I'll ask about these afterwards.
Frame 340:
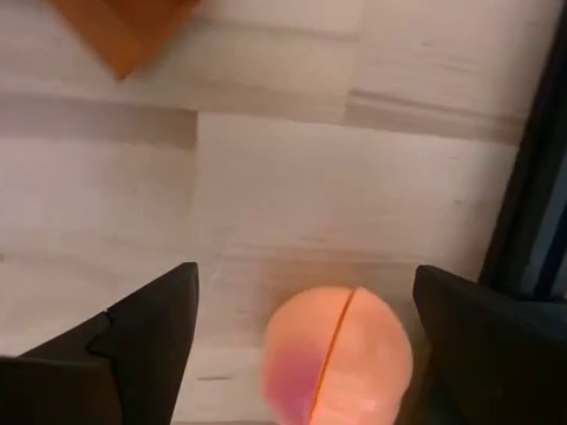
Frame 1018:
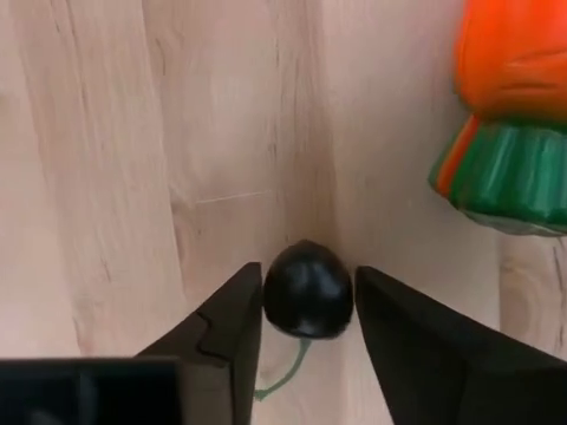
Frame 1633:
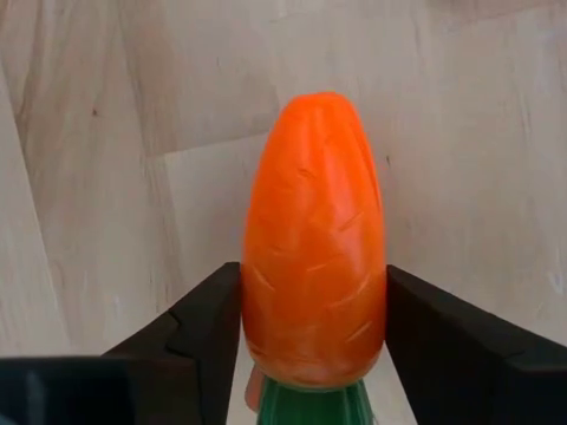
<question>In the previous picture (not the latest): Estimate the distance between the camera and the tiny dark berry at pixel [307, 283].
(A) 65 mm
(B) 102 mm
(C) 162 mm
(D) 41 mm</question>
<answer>B</answer>
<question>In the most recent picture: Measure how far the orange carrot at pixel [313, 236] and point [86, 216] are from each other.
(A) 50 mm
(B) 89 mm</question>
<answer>B</answer>
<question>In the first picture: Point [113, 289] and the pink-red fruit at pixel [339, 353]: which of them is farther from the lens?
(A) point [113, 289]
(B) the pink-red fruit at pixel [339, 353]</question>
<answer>A</answer>
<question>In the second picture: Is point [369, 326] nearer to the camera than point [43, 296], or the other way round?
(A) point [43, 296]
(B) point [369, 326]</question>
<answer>B</answer>
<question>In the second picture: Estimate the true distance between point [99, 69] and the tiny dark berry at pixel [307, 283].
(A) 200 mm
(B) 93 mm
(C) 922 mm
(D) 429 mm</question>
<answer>B</answer>
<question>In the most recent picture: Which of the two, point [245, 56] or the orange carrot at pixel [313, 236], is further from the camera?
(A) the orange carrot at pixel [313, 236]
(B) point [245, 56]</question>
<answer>B</answer>
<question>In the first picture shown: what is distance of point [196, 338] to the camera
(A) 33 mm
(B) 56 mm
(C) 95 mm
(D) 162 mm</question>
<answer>D</answer>
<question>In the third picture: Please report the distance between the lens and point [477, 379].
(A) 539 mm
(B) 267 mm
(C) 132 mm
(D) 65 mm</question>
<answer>D</answer>
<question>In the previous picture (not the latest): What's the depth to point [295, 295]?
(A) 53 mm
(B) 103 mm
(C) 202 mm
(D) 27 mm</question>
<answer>B</answer>
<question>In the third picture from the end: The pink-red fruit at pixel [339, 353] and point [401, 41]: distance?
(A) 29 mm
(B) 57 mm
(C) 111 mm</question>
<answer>C</answer>
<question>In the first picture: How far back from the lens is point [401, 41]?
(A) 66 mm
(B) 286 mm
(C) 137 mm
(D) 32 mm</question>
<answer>C</answer>
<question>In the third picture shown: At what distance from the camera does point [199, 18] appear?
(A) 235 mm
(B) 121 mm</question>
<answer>B</answer>
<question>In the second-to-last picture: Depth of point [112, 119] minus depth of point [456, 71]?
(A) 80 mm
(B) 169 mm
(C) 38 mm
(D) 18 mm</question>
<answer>C</answer>
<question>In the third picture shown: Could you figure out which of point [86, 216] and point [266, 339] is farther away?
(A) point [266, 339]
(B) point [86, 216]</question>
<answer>B</answer>
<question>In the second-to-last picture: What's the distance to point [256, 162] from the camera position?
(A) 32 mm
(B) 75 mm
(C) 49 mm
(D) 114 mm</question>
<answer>D</answer>
